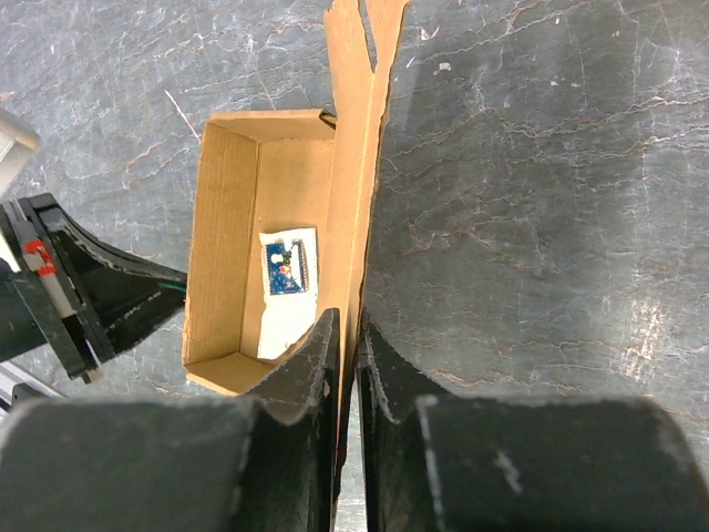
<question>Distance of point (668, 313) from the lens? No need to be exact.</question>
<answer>21 centimetres.</answer>
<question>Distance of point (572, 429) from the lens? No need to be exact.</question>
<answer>3 centimetres.</answer>
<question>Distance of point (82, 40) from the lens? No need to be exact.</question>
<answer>44 centimetres.</answer>
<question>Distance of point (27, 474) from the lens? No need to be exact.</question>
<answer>3 centimetres.</answer>
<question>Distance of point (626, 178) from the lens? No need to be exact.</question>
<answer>22 centimetres.</answer>
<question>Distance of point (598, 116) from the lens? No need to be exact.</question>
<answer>22 centimetres.</answer>
